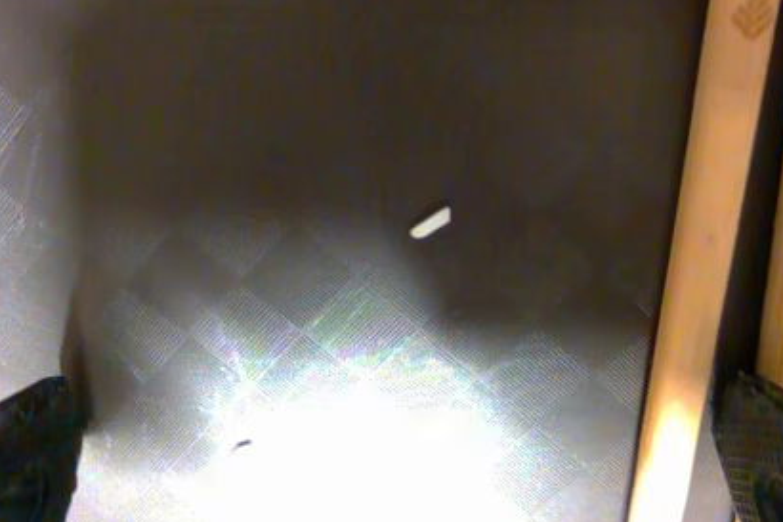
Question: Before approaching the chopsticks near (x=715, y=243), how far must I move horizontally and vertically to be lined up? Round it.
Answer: Right by 5 cm / up by 3 cm

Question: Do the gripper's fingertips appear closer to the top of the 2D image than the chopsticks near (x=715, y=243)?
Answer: No

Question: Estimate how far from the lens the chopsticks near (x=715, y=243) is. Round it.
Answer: Roughly 9 cm

